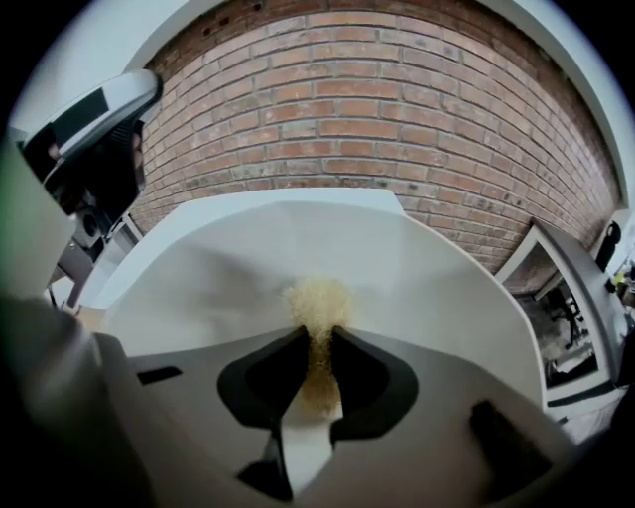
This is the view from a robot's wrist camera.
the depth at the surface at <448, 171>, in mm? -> Its depth is about 378 mm.
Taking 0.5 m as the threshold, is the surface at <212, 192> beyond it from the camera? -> yes
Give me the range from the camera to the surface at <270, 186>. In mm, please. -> Looks like 542 mm.
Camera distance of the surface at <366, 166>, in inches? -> The depth is 17.2 in.
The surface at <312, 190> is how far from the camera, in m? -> 0.433 m.
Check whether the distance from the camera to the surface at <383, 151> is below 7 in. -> no
